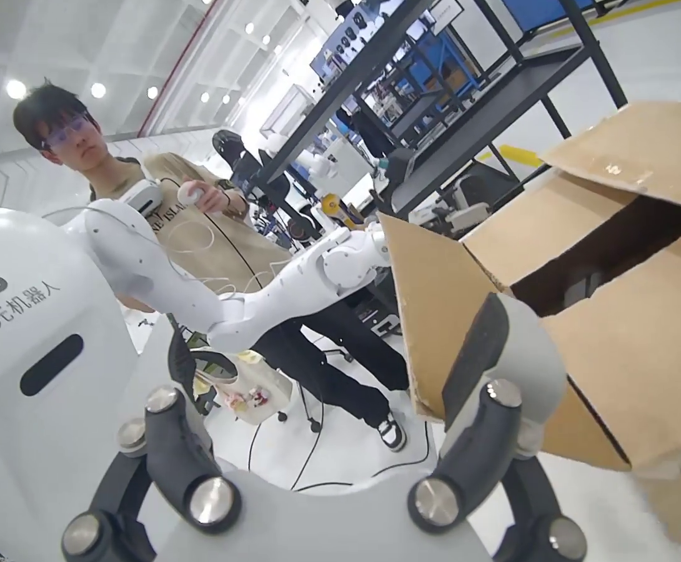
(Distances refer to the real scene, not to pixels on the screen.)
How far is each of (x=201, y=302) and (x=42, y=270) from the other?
0.280m

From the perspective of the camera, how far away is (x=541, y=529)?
0.063m

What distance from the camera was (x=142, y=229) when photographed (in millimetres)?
474

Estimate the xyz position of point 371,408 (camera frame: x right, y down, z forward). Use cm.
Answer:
(11.7, 51.1, 117.6)

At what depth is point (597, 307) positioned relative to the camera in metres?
0.203

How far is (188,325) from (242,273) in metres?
0.372

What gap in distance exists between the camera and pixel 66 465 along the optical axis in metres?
0.246

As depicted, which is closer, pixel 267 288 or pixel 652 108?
pixel 652 108

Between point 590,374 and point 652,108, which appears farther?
point 652,108

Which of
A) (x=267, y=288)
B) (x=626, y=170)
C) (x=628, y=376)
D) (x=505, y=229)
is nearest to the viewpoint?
(x=628, y=376)

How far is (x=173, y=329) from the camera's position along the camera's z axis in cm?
10.1

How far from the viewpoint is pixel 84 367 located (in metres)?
0.281

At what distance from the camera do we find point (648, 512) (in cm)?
21.7

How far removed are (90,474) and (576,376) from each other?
406 mm

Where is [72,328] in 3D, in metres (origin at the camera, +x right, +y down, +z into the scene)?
(-0.256, 0.046, 0.276)

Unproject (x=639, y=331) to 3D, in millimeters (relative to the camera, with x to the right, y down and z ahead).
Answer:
(185, 32, 175)

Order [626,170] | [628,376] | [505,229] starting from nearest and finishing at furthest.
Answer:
[628,376], [626,170], [505,229]

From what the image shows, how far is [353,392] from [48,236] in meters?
1.041

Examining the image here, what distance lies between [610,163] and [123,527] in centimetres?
37.9

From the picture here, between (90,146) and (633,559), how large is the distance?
1.237 m

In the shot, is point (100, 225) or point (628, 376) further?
point (100, 225)

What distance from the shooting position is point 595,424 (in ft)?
0.526

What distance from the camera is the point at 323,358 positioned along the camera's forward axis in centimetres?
113.6
